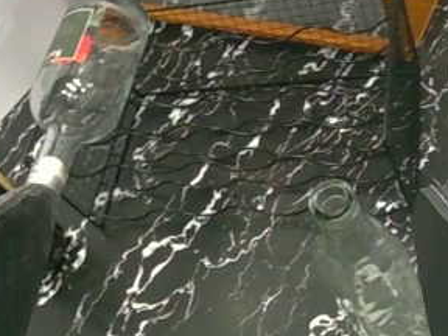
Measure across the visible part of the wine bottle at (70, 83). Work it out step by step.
Actual span ~ 9.0 cm
Edges: (39, 71), (123, 105)
Apparent span = sqrt((123 - 39)**2 + (105 - 71)**2) = 91 px
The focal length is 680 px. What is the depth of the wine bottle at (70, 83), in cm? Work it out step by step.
Distance from the camera = focal length * actual span / apparent span = 680 * 9.0 / 91 = 67.3 cm
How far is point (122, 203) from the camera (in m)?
0.800
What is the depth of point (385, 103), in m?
0.718
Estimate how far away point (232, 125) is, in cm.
81.5
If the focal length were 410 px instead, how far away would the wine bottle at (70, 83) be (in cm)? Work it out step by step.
Distance from the camera = focal length * actual span / apparent span = 410 * 9.0 / 91 = 40.5 cm
